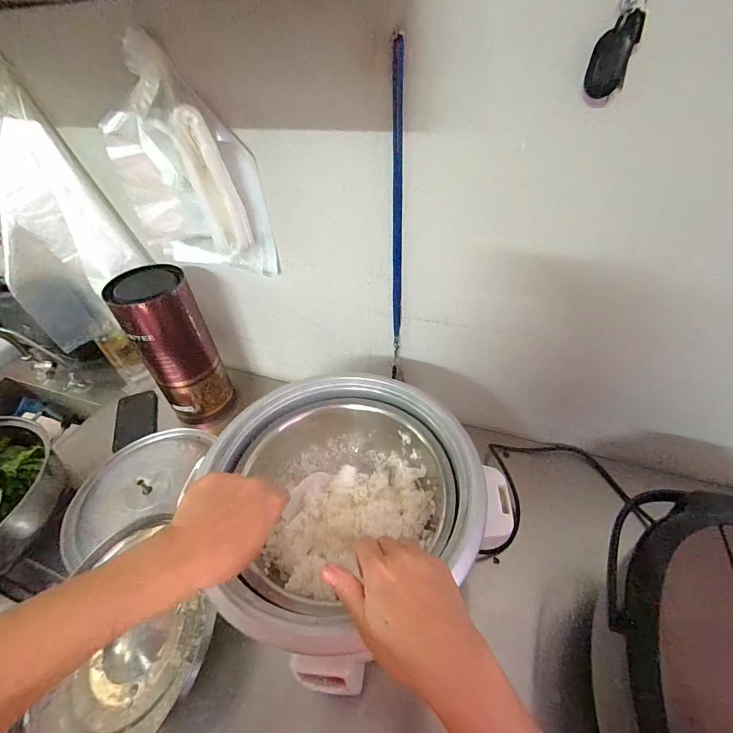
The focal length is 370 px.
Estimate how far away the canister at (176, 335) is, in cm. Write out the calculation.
Edge pixels: (133, 268), (223, 415)
Physical size: about 34.8 cm
Apparent size = sqrt((223 - 133)^2 + (415 - 268)^2) = 172 px
Distance from the camera = focal length * physical size / apparent size = 370 * 34.8 / 172 = 74.9 cm
